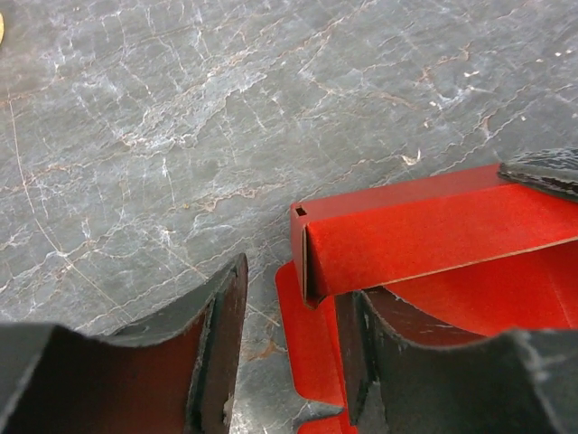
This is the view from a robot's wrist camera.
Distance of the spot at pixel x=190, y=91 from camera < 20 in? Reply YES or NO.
YES.
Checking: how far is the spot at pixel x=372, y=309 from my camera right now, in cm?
About 8.8 cm.
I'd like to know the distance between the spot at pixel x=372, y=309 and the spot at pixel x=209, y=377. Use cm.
About 4.1 cm.
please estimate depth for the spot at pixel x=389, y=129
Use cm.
About 21.0 cm.
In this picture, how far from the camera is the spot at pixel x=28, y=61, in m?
About 0.235 m.
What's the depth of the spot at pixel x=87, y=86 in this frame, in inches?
About 9.0 in.
